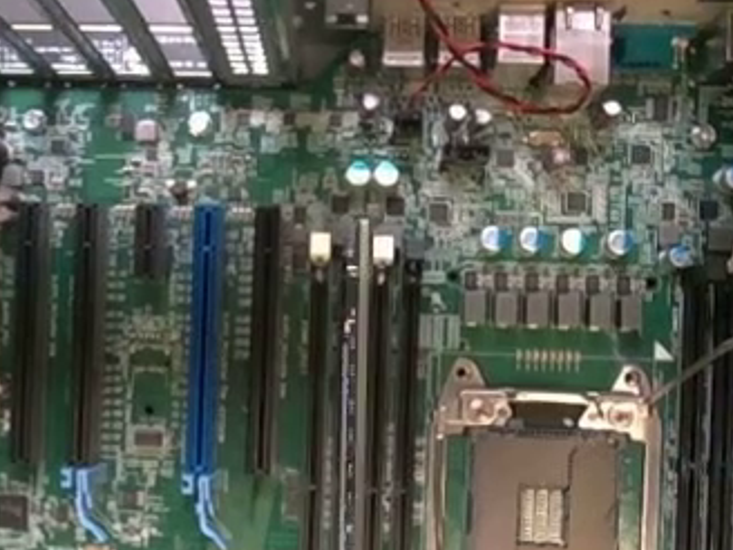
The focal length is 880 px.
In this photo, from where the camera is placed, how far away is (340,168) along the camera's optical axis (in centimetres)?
30.8

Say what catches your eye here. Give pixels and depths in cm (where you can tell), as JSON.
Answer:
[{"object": "ram", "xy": [358, 450]}, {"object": "CPU socket", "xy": [546, 513], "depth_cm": 29.9}]

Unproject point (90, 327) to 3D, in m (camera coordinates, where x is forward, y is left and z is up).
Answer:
(0.291, 0.094, -0.018)

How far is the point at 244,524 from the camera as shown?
29.6 cm

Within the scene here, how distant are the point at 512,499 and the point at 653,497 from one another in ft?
0.155

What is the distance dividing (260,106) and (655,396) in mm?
165

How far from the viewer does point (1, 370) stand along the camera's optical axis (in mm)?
297

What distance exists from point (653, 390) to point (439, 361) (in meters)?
0.072

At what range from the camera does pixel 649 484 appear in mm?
301

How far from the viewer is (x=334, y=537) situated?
29.4 cm

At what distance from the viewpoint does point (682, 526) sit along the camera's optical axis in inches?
11.76

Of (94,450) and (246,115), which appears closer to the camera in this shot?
(94,450)

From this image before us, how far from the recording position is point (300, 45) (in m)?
0.305

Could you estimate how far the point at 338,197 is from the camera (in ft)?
1.008

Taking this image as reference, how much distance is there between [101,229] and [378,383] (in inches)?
4.26

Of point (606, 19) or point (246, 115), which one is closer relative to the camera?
point (606, 19)

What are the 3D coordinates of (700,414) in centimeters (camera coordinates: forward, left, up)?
(30.1, -11.1, -4.7)
